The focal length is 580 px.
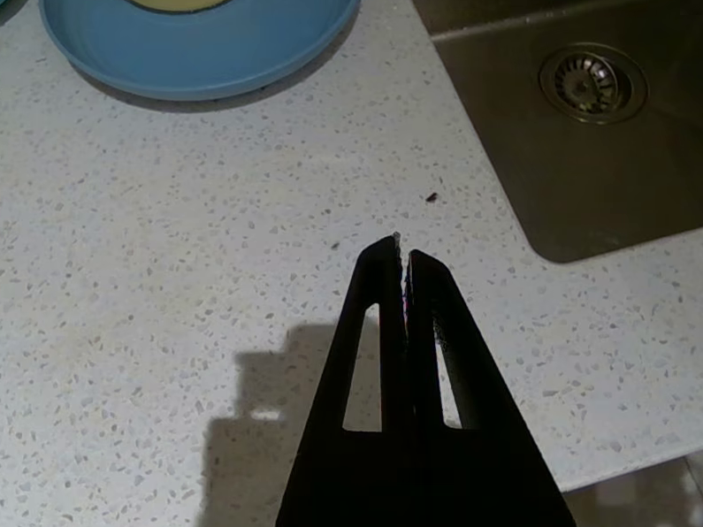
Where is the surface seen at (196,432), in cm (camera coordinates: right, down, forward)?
(-6.6, 7.2, 24.0)

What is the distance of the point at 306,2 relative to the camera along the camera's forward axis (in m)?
0.353

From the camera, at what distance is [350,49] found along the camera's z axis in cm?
35.1

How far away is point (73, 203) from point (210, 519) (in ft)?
0.576

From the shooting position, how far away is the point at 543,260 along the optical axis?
27.5 centimetres

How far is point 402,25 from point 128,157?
0.605 ft

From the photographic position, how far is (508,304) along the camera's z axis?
0.865 ft

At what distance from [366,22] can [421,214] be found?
14.7 centimetres

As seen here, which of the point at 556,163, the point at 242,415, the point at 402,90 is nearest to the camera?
the point at 242,415

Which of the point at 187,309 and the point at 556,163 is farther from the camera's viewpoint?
the point at 556,163

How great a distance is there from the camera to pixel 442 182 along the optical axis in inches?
11.84

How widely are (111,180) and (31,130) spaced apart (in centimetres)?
6.3

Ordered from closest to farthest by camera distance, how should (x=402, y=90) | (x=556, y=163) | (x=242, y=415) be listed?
(x=242, y=415) < (x=402, y=90) < (x=556, y=163)

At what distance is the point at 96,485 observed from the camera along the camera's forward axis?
0.230 meters

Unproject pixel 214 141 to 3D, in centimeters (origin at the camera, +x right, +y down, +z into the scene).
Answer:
(-7.6, -6.7, 31.7)

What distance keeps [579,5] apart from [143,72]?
1.649ft

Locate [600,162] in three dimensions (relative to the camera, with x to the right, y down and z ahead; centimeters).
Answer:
(23.7, -9.6, 55.2)

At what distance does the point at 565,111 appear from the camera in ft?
1.901

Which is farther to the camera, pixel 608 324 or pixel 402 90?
pixel 402 90

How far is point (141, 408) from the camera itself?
0.804 ft

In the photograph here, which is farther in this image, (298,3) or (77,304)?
(298,3)

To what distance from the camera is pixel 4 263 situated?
27.9cm
